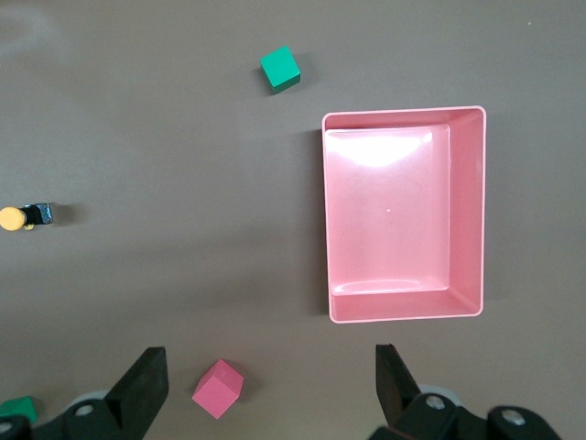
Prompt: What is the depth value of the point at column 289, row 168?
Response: It's 62.0 cm away.

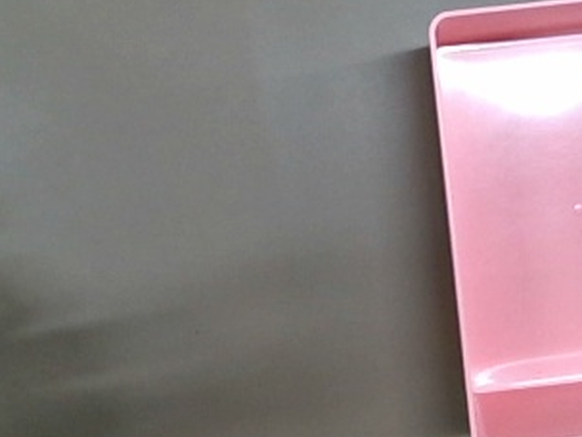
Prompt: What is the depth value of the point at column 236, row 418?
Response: It's 65.5 cm away.

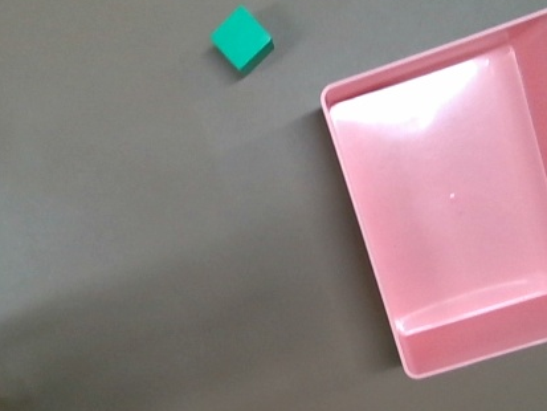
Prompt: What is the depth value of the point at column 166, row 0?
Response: It's 60.9 cm away.

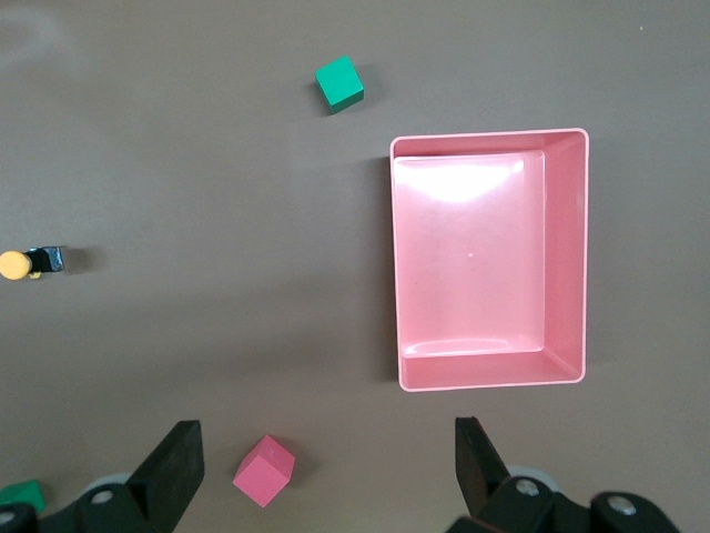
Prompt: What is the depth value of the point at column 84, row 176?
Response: It's 61.4 cm away.

